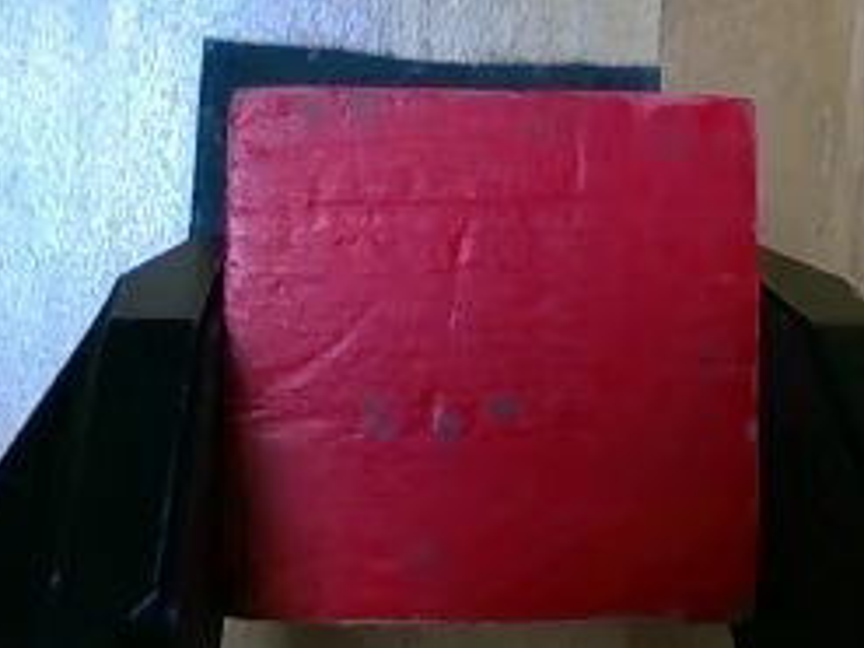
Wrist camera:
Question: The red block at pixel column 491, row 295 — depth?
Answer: 10.8 cm

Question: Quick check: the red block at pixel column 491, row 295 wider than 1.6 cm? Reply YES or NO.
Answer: YES

